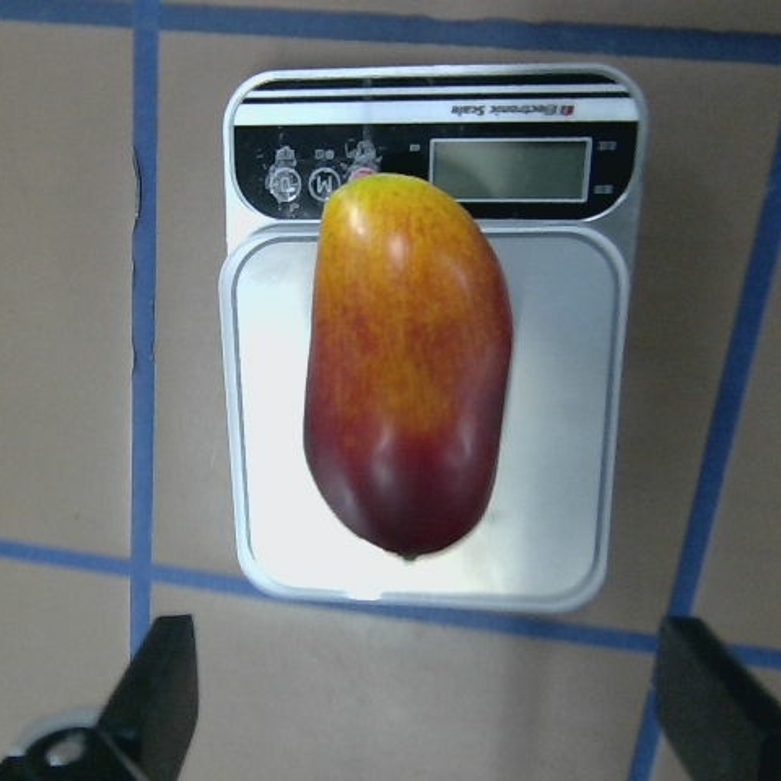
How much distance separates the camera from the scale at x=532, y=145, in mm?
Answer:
Maybe 257 mm.
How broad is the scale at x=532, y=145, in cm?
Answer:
14.1 cm or so.
